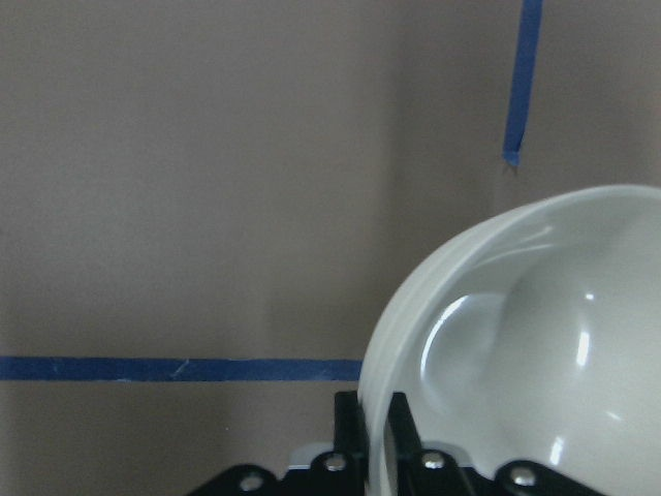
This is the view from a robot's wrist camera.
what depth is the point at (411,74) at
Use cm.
Approximately 20 cm.
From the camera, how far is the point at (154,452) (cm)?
Approximately 20 cm.
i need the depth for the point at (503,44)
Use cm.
Approximately 21 cm.
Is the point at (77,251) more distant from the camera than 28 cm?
No.
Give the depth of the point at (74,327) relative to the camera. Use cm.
Approximately 19 cm.
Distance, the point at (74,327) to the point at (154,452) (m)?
Approximately 0.06 m.
